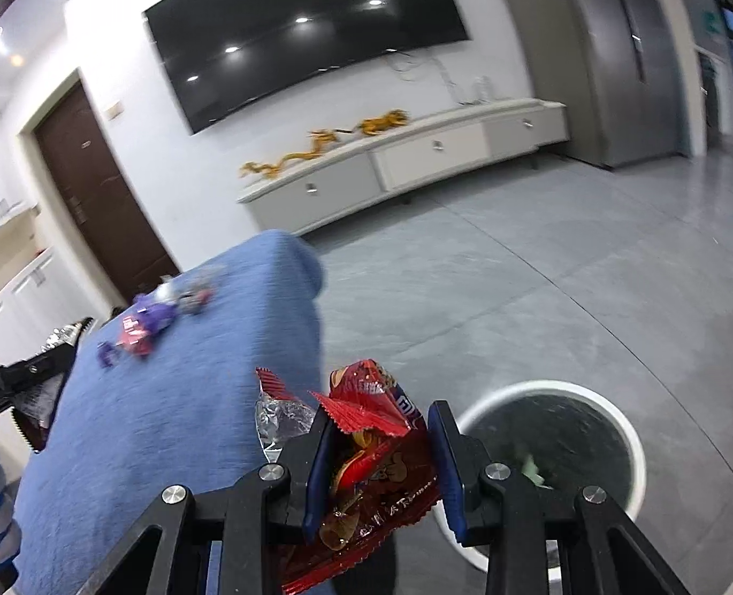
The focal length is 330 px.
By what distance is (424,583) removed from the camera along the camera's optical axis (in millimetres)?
400

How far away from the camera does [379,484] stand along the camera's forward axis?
0.093 m

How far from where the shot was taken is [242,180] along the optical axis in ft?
5.267

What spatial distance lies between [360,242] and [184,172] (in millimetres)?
1054

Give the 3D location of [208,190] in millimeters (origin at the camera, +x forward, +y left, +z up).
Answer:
(1584, 860, 600)

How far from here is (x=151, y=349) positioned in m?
0.364

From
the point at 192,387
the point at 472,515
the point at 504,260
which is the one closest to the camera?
the point at 472,515

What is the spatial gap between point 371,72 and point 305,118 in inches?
16.97

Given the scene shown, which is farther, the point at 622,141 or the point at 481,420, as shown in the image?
the point at 622,141

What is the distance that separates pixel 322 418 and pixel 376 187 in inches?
60.46

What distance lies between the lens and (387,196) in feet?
5.135

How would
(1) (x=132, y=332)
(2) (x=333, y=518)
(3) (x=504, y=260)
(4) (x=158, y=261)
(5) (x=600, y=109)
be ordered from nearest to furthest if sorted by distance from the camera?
(2) (x=333, y=518)
(1) (x=132, y=332)
(3) (x=504, y=260)
(5) (x=600, y=109)
(4) (x=158, y=261)

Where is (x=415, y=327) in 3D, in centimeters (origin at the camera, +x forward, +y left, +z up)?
(94.4, -14.2, -8.8)

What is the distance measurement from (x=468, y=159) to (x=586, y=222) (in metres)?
0.703

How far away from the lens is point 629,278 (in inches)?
30.56

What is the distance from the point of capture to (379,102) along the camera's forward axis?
5.106 ft

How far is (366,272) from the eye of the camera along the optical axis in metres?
1.295

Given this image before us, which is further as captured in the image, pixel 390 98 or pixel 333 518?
pixel 390 98

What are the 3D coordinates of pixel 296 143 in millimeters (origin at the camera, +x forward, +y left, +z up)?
(1576, 373, 820)

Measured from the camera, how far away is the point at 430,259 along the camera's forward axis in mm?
1213

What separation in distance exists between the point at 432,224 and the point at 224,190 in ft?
3.638

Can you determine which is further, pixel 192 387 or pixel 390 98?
pixel 390 98

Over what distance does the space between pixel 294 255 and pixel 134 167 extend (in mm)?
1629
